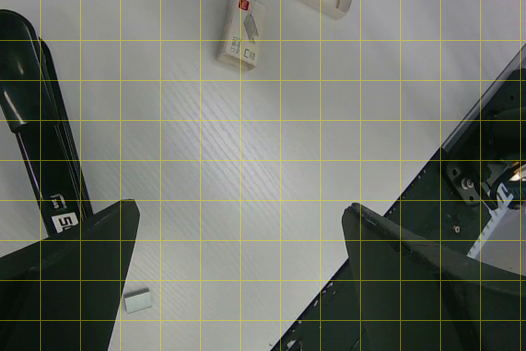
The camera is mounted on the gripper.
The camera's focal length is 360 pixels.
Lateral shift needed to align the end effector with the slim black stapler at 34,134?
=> 0.116 metres left
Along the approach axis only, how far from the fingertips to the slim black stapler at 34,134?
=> approx. 0.062 metres
